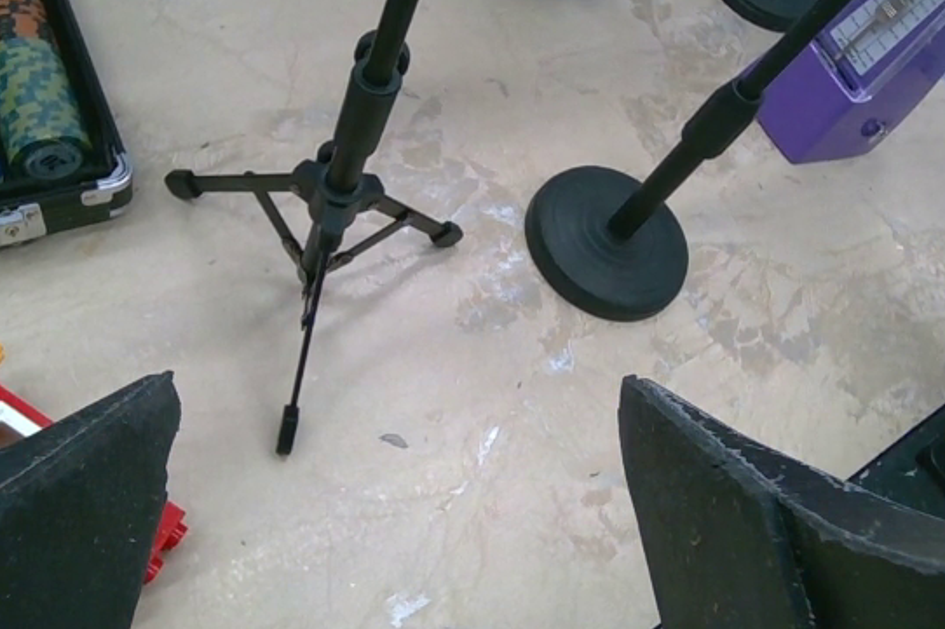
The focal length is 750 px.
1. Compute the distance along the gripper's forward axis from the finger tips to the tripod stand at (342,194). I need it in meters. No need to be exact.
Around 0.16 meters forward.
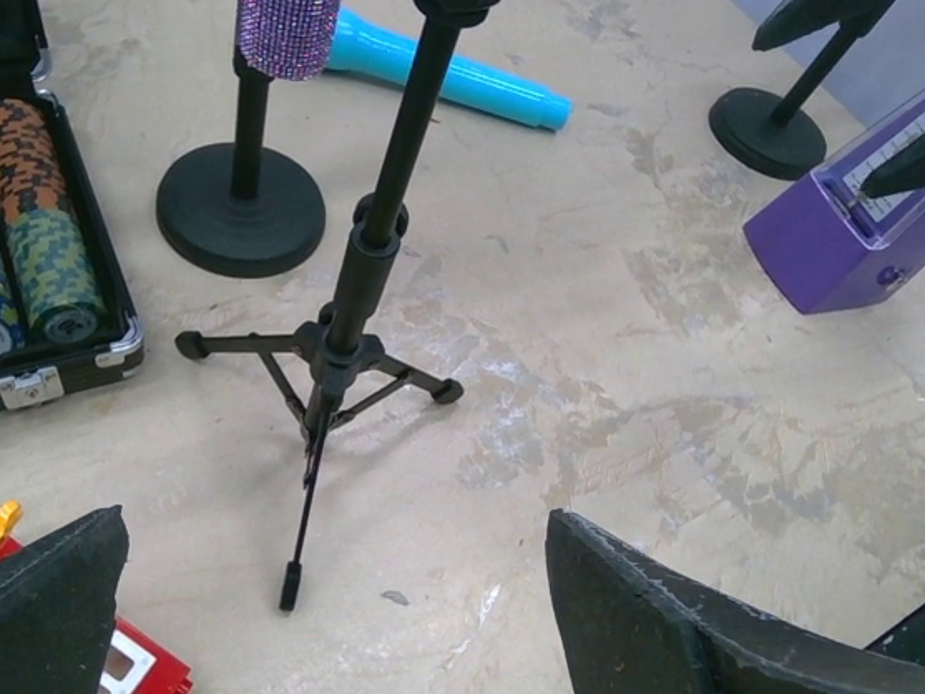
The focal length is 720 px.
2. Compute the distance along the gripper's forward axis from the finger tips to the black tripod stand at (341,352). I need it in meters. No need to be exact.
Around 0.15 meters forward.
